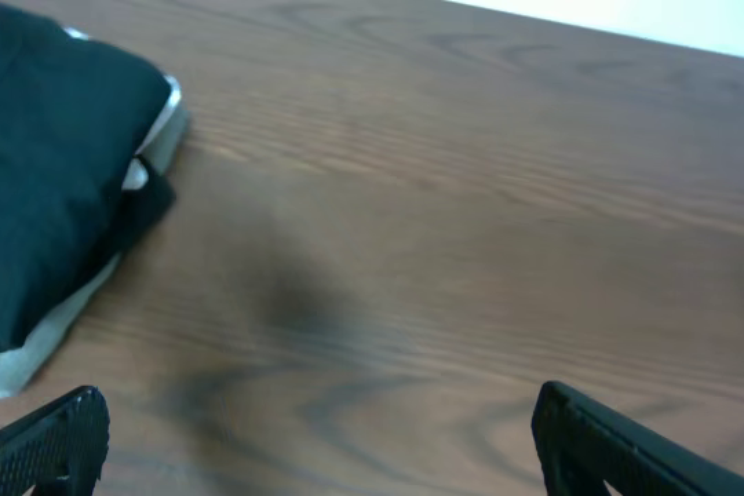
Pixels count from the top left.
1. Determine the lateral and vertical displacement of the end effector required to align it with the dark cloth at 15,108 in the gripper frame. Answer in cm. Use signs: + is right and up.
(-16.2, 3.4)
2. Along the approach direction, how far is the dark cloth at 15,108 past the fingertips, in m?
0.181
